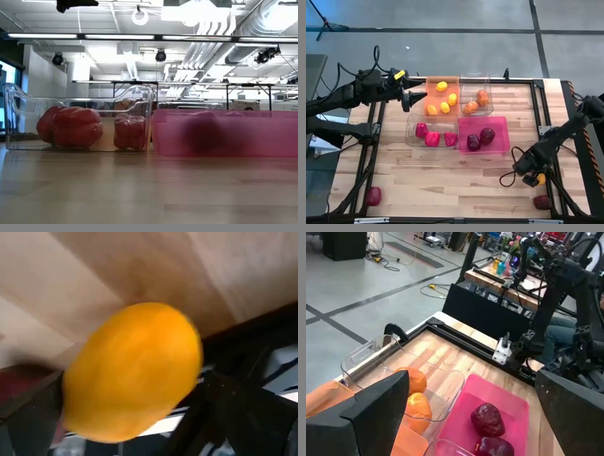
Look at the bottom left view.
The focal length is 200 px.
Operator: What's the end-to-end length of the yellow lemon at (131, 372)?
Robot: 8.0 centimetres.
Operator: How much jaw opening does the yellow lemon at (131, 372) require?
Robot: 5.6 centimetres.
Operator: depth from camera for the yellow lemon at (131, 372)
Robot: 9.1 centimetres.
